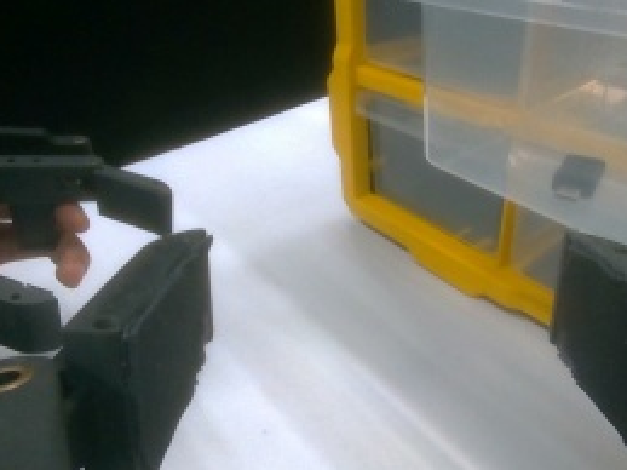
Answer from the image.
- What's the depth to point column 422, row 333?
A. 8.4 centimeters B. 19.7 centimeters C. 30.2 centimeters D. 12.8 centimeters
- C.
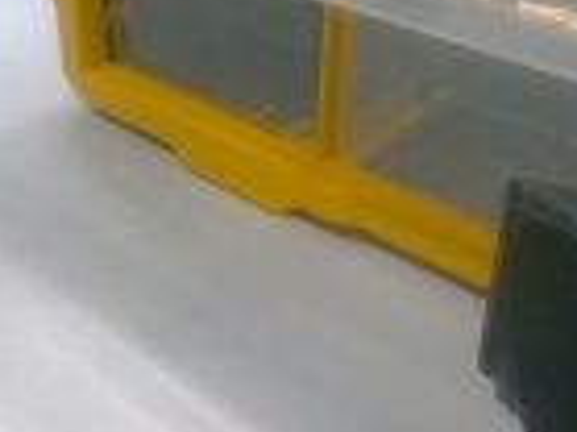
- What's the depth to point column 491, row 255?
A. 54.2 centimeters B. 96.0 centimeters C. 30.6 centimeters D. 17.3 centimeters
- C.
